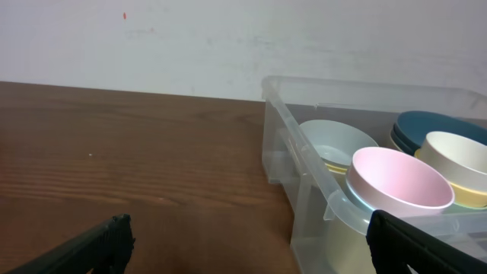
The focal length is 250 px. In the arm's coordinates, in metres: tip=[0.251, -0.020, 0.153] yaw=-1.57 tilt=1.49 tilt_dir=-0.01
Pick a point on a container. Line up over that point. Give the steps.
Container: at (364, 105)
Going straight down, the gripper lands: below the image
Gap right in the image: about 0.207 m
Gap up in the image: about 0.313 m
Image right, in the arm's axes = (cos(yaw), sin(yaw)) = (cos(-1.57), sin(-1.57)) = (0.001, -1.000)
Image up, in the arm's axes = (-sin(yaw), cos(yaw)) = (1.000, 0.001)
Move = gap right * image right + gap up * image up = 0.207 * (0.001, -1.000) + 0.313 * (1.000, 0.001) = (0.313, -0.207) m
Goal = tip + move = (0.251, -0.020) + (0.313, -0.207) = (0.564, -0.227) m
Distance to move = sqrt(0.313^2 + (-0.207)^2) = 0.375 m
Lined up already (within 0.02 m)? 0.375 >= 0.02, so no
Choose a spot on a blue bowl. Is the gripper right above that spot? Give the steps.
Blue bowl: at (416, 122)
Going straight down, the gripper lands: below the image
Gap right in the image: about 0.270 m
Gap up in the image: about 0.266 m
Image right, in the arm's axes = (cos(yaw), sin(yaw)) = (cos(-1.57), sin(-1.57)) = (0.001, -1.000)
Image up, in the arm's axes = (-sin(yaw), cos(yaw)) = (1.000, 0.001)
Move = gap right * image right + gap up * image up = 0.270 * (0.001, -1.000) + 0.266 * (1.000, 0.001) = (0.266, -0.270) m
Goal = tip + move = (0.251, -0.020) + (0.266, -0.270) = (0.517, -0.290) m
Distance to move = sqrt(0.266^2 + (-0.270)^2) = 0.379 m
Lined up (within 0.02 m)? 0.379 >= 0.02, so no
